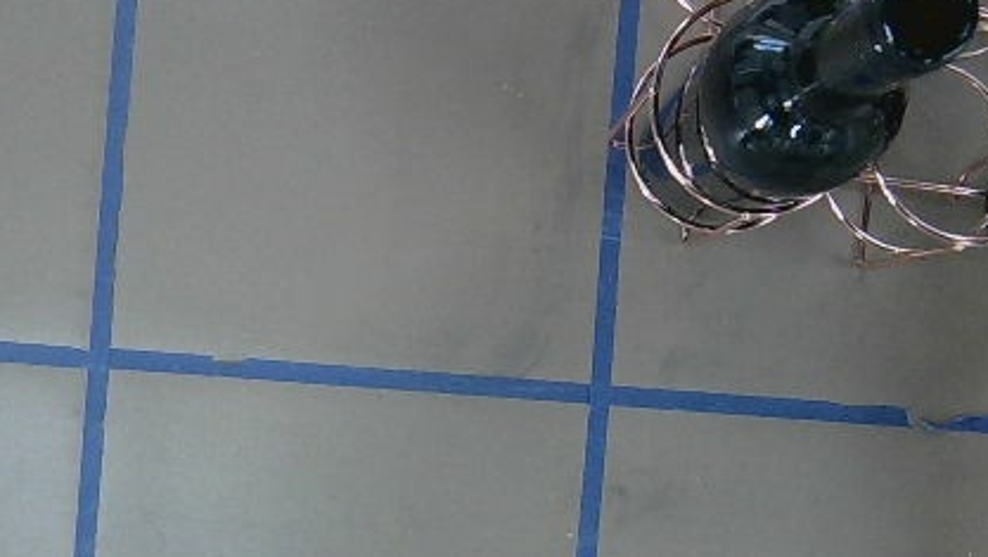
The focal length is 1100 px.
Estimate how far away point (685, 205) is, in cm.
48.6
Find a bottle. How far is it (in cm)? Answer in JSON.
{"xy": [792, 103], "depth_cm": 35.5}
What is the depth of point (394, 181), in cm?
53.0
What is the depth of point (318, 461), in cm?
53.3
